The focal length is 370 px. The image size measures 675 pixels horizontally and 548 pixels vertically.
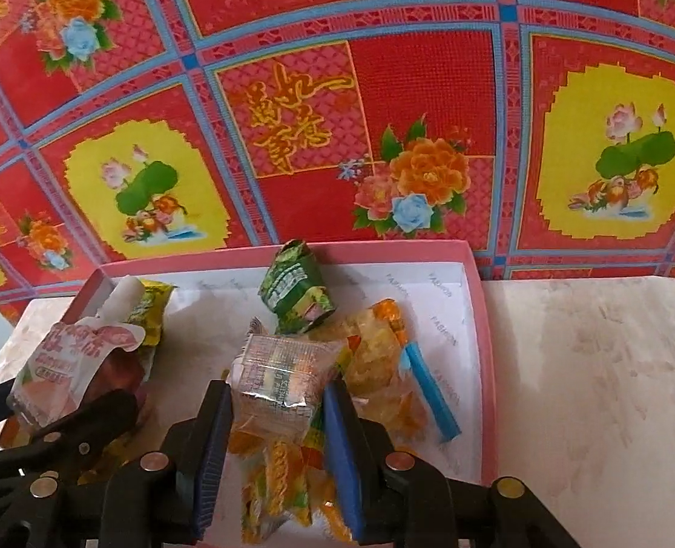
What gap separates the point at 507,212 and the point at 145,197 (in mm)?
221

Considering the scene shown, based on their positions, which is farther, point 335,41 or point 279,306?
point 279,306

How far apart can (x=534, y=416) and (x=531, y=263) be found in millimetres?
102

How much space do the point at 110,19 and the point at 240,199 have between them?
5.15 inches

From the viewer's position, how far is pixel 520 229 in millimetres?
202

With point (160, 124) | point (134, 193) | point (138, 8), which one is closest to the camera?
point (138, 8)

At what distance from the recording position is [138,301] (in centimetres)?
18.6

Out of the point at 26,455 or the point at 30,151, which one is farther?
the point at 30,151

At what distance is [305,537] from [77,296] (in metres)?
0.241

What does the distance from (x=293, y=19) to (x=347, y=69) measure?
0.110 feet

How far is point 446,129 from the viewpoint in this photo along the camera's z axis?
16.8 cm

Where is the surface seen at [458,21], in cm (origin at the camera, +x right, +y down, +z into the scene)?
(5.6, -10.8, 12.7)

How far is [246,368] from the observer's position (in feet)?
0.404

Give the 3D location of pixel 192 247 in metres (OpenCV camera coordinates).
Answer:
(-0.099, -0.019, 0.242)

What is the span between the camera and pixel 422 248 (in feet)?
0.698

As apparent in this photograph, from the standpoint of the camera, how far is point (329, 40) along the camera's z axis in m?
0.142

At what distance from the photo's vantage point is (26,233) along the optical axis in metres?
0.240

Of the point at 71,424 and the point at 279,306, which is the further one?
the point at 279,306

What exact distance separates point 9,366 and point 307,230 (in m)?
0.304

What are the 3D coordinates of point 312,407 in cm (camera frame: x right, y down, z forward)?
(-0.8, 4.3, 11.5)

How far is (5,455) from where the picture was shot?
74 millimetres

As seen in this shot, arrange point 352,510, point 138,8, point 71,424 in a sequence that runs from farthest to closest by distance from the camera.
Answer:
1. point 138,8
2. point 71,424
3. point 352,510

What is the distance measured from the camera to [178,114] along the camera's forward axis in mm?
172
